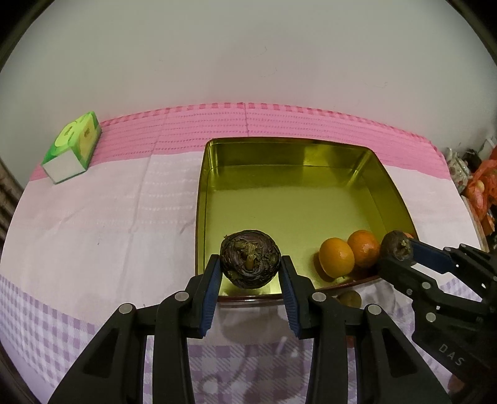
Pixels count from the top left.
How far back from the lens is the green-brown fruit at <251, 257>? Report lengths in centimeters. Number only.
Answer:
10.7
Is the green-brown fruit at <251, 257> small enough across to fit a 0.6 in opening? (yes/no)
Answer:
No.
